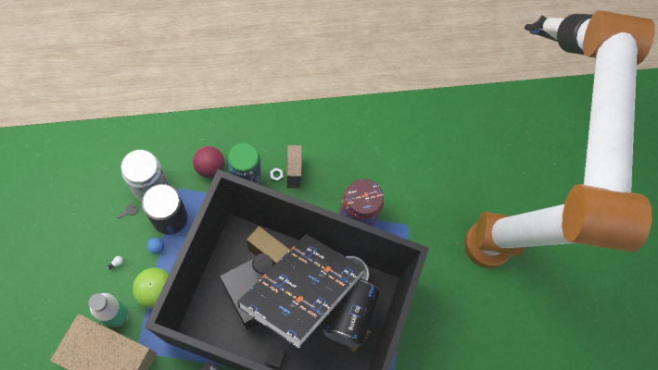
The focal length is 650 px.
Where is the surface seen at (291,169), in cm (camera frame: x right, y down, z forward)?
(-7.7, -3.1, 132.4)

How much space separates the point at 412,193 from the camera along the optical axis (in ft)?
4.607

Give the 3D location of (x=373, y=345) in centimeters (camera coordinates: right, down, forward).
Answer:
(8.9, 32.0, 128.2)

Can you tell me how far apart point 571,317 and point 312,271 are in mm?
577

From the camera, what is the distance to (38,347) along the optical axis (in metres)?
1.236

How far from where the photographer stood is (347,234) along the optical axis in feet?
3.915

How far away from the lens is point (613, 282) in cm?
136.8

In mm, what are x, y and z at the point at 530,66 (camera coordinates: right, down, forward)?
(769, -454, 2493)

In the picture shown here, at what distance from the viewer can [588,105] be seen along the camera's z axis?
151.3 centimetres

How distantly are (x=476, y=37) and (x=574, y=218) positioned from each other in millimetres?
1809

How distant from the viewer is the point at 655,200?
1.442 meters

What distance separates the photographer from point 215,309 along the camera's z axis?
128.3 cm

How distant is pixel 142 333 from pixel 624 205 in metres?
0.900

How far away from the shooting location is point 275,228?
4.366 ft

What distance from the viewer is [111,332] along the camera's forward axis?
1.176 metres

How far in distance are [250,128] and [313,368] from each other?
534mm

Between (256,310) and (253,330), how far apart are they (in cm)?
22.1
